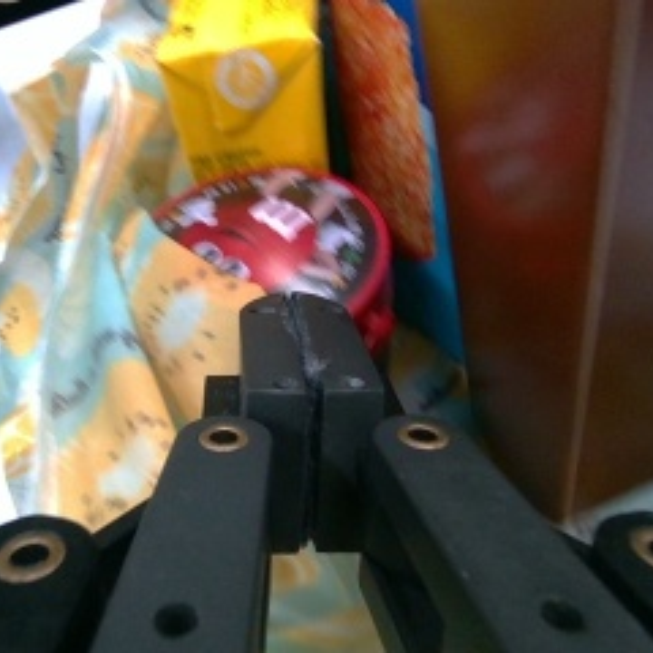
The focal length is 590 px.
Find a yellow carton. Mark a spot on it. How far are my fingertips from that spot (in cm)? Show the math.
Where the fingertips would meet: pixel (301, 360), depth ≈ 11.2 cm
Yellow carton: pixel (238, 55), depth ≈ 14.3 cm
Forward = object depth - fingertip depth = 14.3 - 11.2 = 3.1 cm
Right of the fingertips ≈ -1.3 cm
Down from the fingertips ≈ -7.2 cm
Distance = √(forward² + right² + down²) = √(3.1² + (-1.3)² + (-7.2)²) = 7.9 cm
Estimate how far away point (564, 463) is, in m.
0.135
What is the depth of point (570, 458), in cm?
13.2
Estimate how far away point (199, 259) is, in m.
0.137
